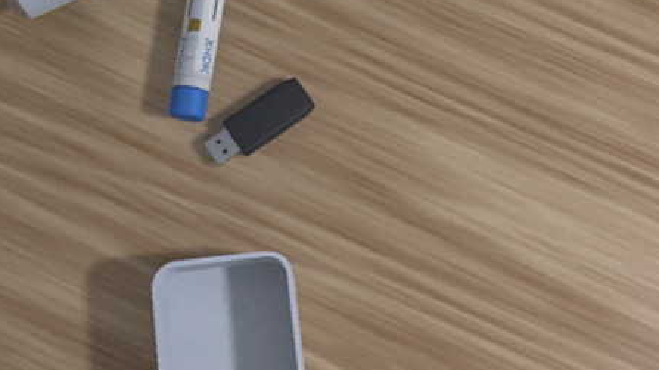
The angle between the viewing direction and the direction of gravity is 9°.
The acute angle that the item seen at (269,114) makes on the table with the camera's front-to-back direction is 51°.
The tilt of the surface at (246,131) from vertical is 90°.
